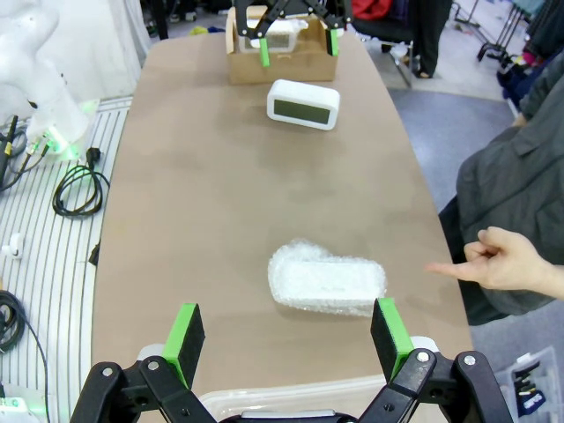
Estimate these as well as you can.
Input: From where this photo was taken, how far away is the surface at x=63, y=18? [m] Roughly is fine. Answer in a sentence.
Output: From the viewpoint of this photo, the surface at x=63, y=18 is 1.22 m away.
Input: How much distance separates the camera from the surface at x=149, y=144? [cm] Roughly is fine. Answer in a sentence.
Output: Relative to the camera, the surface at x=149, y=144 sits at a depth of 59 cm.
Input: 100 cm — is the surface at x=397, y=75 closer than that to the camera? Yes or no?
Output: no
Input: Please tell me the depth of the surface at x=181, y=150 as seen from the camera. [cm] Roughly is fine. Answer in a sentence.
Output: The camera is separated from the surface at x=181, y=150 by 59 cm.
